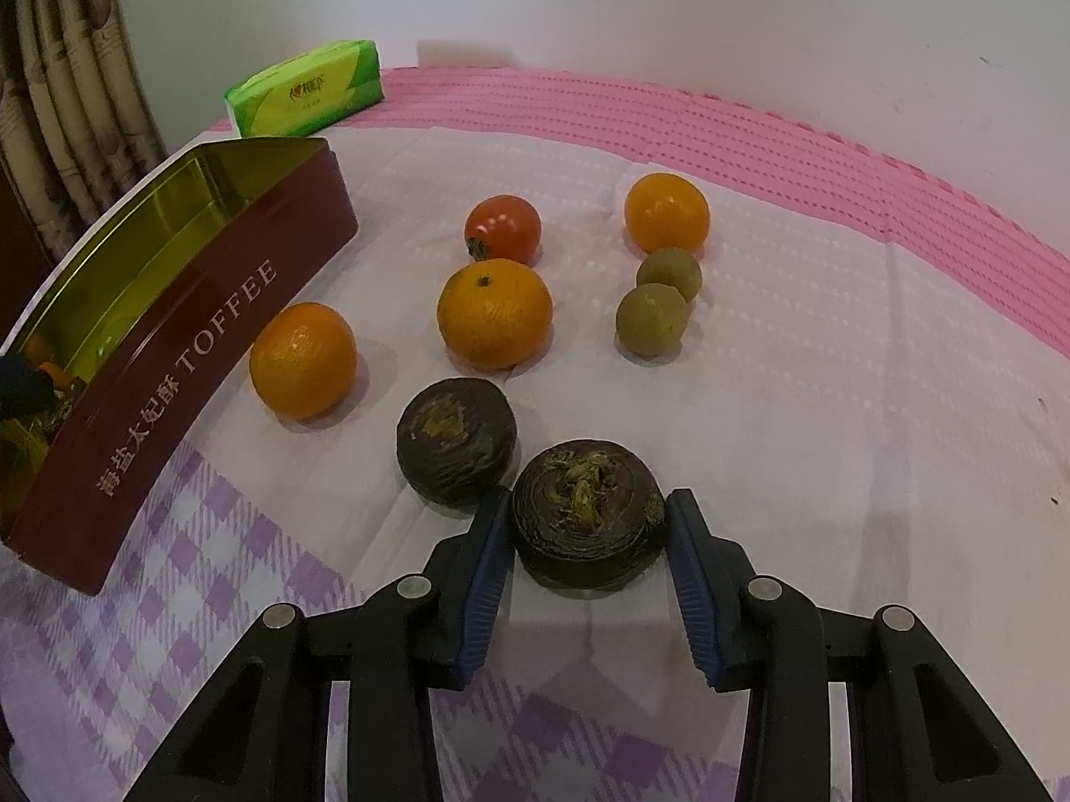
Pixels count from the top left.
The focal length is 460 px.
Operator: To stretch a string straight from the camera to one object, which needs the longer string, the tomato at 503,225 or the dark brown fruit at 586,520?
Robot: the tomato
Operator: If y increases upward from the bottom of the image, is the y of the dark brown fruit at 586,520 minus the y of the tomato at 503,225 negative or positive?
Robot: negative
